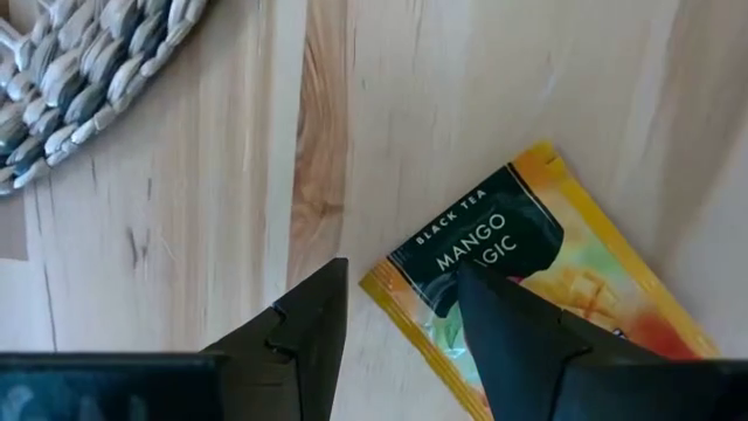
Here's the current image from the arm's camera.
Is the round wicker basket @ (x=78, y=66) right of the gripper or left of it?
For the round wicker basket @ (x=78, y=66), it's left.
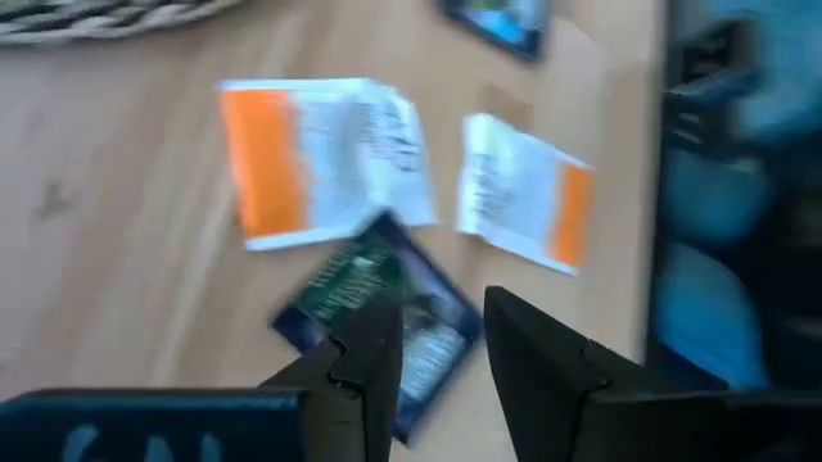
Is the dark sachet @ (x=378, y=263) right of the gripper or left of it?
For the dark sachet @ (x=378, y=263), it's left.
